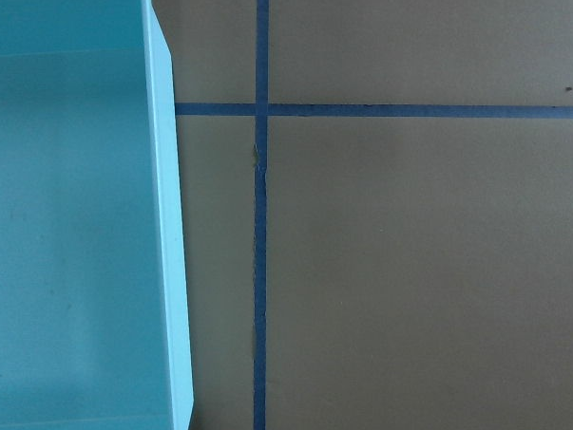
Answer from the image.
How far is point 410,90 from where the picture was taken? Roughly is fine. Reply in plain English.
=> The camera is separated from point 410,90 by 37 centimetres.
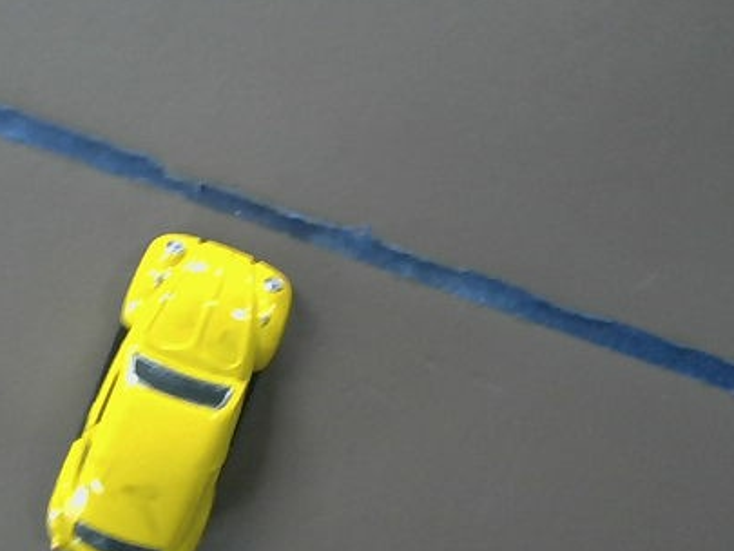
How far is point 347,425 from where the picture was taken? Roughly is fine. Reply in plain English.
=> The camera is separated from point 347,425 by 29 centimetres.
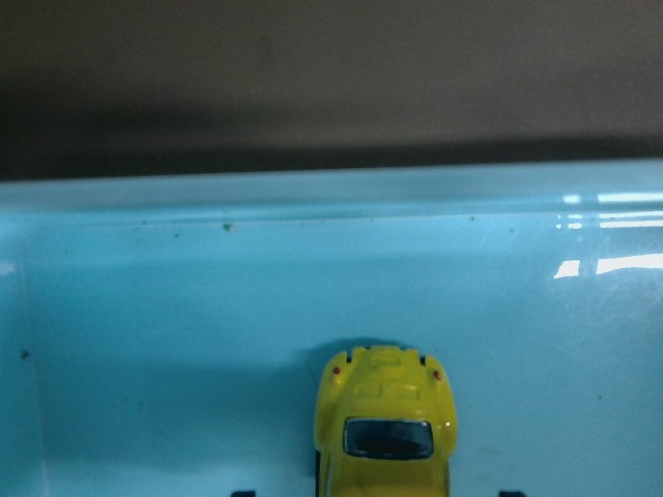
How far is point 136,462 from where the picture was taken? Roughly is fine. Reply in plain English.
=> The camera is separated from point 136,462 by 18 centimetres.
